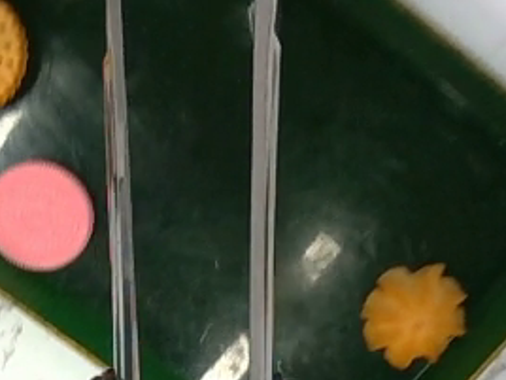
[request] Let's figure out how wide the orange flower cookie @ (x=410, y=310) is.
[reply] 0.040 m.
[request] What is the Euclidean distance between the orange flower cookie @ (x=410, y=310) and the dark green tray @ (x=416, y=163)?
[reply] 0.060 m.
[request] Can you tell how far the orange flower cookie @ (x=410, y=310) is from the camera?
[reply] 0.302 m.
